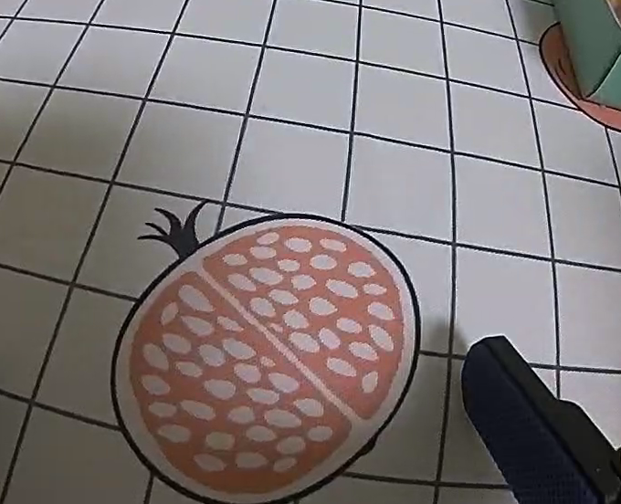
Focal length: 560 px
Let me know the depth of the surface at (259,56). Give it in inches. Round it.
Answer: ~6 in.
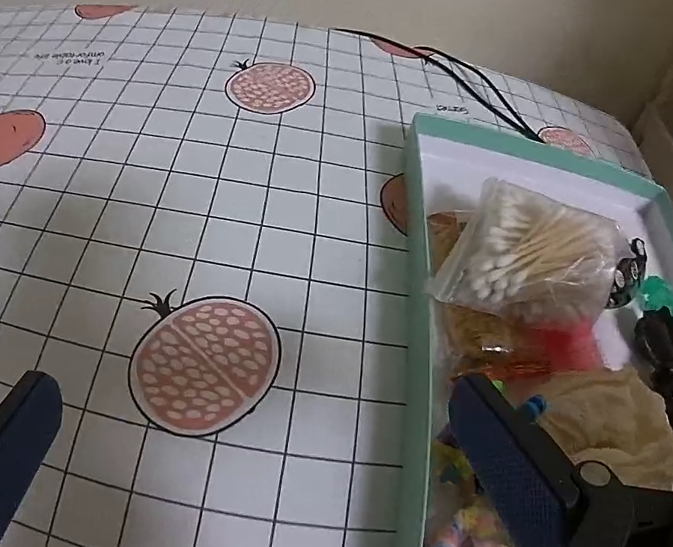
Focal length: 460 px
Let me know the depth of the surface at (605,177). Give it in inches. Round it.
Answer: ~12 in.
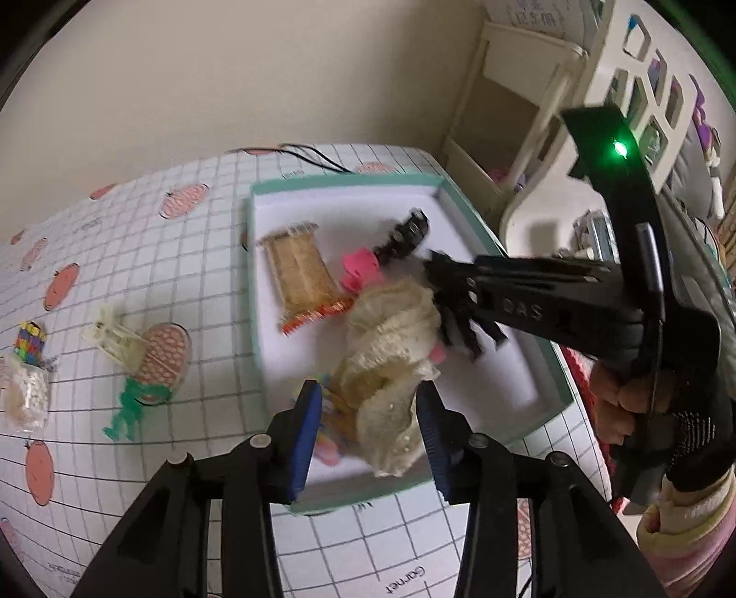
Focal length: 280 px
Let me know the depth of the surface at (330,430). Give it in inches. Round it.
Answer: ~7 in.
